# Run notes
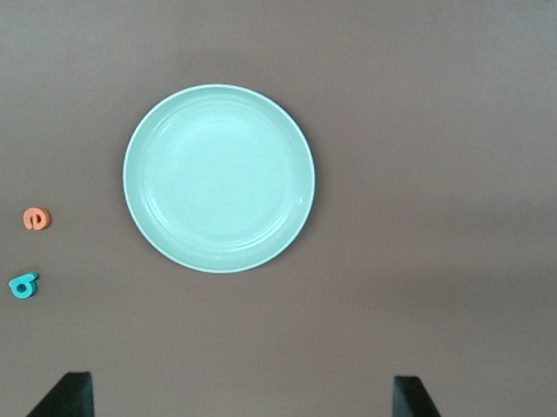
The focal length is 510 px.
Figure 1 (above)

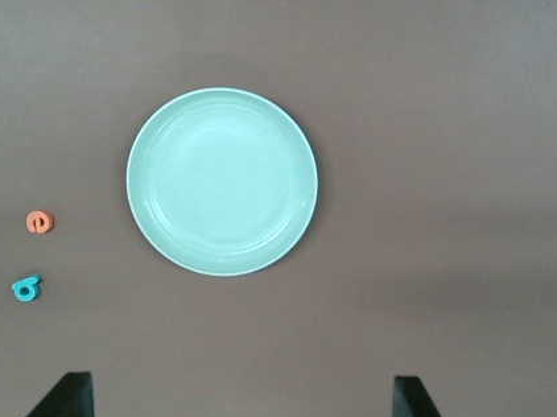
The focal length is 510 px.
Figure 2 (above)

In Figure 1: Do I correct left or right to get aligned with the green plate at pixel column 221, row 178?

Looks like left.

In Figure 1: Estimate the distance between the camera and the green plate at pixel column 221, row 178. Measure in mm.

Close to 548 millimeters.

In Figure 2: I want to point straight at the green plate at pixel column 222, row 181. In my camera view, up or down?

Up, toward the green plate at pixel column 222, row 181.

